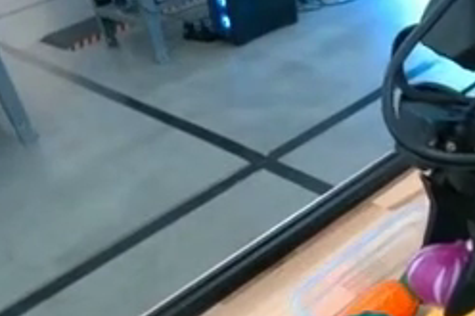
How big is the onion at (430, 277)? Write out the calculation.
Physical size ~ 4.4 cm
Endpoints: (419, 300), (448, 243)
Size in the image = sqrt((448 - 419)**2 + (300 - 243)**2) = 64 px
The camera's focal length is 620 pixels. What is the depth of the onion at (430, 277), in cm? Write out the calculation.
Depth = focal length * physical size / size in the image = 620 * 4.4 / 64 = 42.6 cm
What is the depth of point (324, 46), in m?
3.34
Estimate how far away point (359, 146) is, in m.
2.46
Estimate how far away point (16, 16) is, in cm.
428.7
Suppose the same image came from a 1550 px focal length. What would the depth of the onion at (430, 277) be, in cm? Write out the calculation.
Depth = focal length * physical size / size in the image = 1550 * 4.4 / 64 = 106.6 cm
